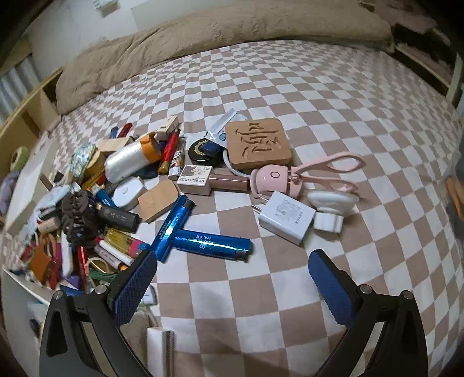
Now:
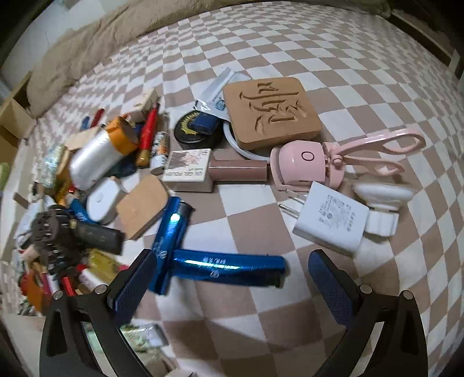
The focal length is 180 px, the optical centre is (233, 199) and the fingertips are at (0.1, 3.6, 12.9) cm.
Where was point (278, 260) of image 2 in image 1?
[247, 242]
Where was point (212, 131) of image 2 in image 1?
[215, 154]
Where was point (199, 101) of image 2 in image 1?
[208, 132]
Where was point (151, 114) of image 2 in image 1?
[173, 136]
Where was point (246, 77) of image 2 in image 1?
[243, 117]
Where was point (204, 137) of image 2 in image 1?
[209, 158]
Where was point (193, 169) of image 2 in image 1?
[198, 177]
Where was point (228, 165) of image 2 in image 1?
[222, 178]
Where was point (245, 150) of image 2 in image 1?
[235, 169]
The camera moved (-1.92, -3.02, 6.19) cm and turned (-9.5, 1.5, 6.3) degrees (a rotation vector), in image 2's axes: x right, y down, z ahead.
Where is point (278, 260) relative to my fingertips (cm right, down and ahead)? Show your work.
Same point in image 1: (247, 242)
Lens distortion: small
Corrected for the turn = (247, 242) rotated by (9.5, -1.5, -6.3) degrees = (245, 210)
Shift in y = 210 - 260 = -50 px
Pixels from centre = 210 - 199 = 11 px
Depth = (focal length * move down - pixels from centre * move ahead) / shift = (180 * (-3.02) - 11 * 6.19) / (-50) = (-543.6 - 68.09) / (-50) = -611.69 / (-50) = 12.2 cm
Right of the camera: about 3.3 cm
Down from the camera: about 4.4 cm
From the fingertips = (right, down, depth) - fingertips = (3.3, 4.4, 12.2) - (0.1, 3.6, 12.9) = (3.2, 0.8, -0.7) cm
If I closed now, would that point be between the fingertips? maybe
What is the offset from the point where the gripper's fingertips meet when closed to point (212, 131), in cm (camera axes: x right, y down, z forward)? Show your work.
Same point in image 1: (215, 154)
Lens distortion: small
Corrected for the turn = (215, 154) rotated by (9.5, -1.5, -6.3) degrees = (202, 123)
Shift in x = 202 - 212 = -10 px
Pixels from centre = 202 - 233 = -31 px
Depth = (focal length * move right - pixels from centre * move ahead) / shift = (180 * (-1.92) - (-31) * 6.19) / (-10) = (-345.6 - (-191.89)) / (-10) = -153.71 / (-10) = 15.4 cm
Right of the camera: about -1.9 cm
Down from the camera: about -6.2 cm
From the fingertips = (right, down, depth) - fingertips = (-1.9, -6.2, 15.4) - (0.1, 3.6, 12.9) = (-2.0, -9.8, 2.5) cm
If I closed now, would that point be between the fingertips? no
